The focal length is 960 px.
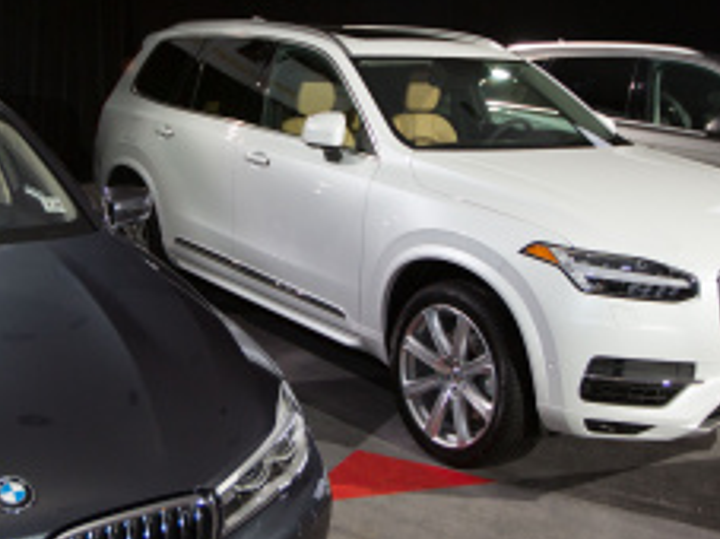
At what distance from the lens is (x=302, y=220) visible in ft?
12.6

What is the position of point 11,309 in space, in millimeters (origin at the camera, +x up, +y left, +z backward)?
(-91, 799, -2120)

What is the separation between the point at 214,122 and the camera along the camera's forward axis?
14.4ft

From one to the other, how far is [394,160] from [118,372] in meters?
1.78

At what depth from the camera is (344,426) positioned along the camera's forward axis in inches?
146

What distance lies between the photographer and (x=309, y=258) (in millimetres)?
3834

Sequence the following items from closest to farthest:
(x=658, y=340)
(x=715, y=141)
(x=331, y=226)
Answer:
1. (x=658, y=340)
2. (x=331, y=226)
3. (x=715, y=141)

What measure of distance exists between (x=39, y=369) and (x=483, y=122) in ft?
8.39

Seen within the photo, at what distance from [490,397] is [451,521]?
433mm

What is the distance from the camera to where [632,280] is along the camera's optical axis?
118 inches

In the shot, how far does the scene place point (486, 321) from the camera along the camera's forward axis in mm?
3175

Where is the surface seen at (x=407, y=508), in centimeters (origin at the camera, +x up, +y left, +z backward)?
(-75, -14, -310)

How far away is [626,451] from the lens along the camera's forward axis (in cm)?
366

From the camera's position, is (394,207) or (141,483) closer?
(141,483)

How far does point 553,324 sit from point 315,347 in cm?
179

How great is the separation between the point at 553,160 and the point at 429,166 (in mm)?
540

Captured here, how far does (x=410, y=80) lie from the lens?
397 cm

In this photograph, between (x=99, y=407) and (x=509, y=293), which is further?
(x=509, y=293)

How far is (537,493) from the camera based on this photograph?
3.29m

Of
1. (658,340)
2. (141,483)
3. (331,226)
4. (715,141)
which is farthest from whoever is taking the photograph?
(715,141)

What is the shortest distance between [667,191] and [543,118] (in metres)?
0.90

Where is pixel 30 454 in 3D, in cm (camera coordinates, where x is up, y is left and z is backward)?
(-33, 58, -165)

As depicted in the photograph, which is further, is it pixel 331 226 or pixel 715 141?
pixel 715 141
